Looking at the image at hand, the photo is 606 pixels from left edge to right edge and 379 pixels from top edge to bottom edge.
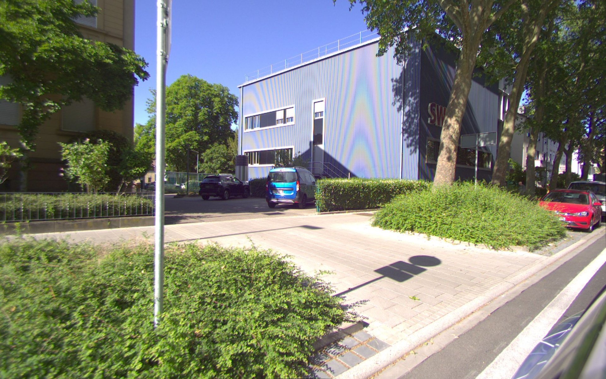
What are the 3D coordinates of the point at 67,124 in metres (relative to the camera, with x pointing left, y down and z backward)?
(7.86, -2.01, -10.63)

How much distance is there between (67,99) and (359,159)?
809 inches

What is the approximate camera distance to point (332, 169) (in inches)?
1033

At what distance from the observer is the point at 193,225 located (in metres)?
8.25

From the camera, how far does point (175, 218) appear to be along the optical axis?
937 centimetres

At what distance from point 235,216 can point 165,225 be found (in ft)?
8.10

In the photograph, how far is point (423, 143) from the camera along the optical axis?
22.7 meters

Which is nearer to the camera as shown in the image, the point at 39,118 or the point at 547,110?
the point at 39,118

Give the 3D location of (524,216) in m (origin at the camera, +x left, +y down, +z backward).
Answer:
(-5.81, 0.76, -8.07)

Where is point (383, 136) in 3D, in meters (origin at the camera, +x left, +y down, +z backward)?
(-6.63, -3.73, -24.46)

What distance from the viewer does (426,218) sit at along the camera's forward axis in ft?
28.0

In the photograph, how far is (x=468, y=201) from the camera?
8936mm

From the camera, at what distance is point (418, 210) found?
8605 millimetres

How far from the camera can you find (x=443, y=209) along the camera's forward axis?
28.2 ft

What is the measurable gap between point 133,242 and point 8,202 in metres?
2.86

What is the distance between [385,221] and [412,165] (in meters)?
14.8

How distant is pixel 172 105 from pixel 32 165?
1044 centimetres

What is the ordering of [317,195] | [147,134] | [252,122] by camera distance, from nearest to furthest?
[317,195] < [252,122] < [147,134]

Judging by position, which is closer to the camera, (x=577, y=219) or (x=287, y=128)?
(x=577, y=219)

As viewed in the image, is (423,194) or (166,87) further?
(423,194)

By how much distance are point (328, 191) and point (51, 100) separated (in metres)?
9.22

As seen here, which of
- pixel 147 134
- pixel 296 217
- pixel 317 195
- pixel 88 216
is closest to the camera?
pixel 88 216

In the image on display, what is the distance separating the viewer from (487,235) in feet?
24.6
